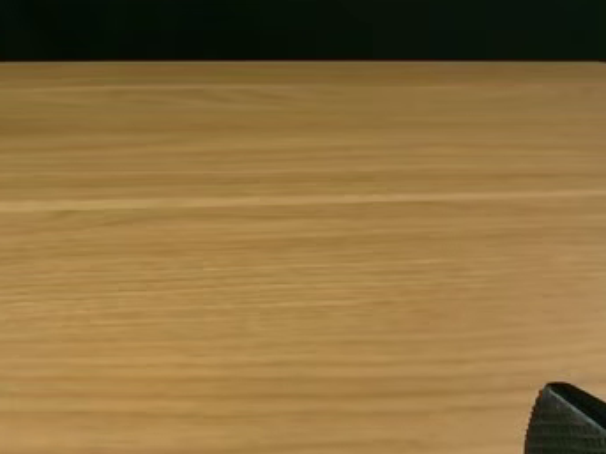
distance from camera to the point at <421, 184>? In cm, please. Answer in JSON.
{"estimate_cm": 46.4}

Relative to the camera, is the point at <235, 181> nearer than the point at <492, 385>? Answer in JSON.
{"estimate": false}

Tell me how far into the scene the point at <605, 110> sits, measured from the camera. In cm, please. Answer in JSON.
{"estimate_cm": 59.5}

Give me the depth of the point at <78, 400>. In cm, please. Answer in JSON.
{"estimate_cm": 28.4}

